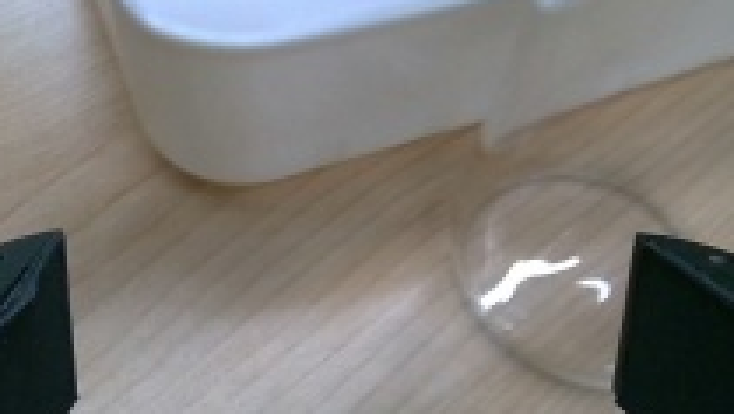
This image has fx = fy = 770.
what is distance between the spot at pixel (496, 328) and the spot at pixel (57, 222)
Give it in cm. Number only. 9.3
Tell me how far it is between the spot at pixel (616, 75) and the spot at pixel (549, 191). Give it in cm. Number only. 3.1
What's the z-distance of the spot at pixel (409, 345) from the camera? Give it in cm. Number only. 15.0
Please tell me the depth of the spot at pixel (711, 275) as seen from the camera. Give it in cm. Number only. 8.5
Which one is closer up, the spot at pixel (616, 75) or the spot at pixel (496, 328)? spot at pixel (496, 328)
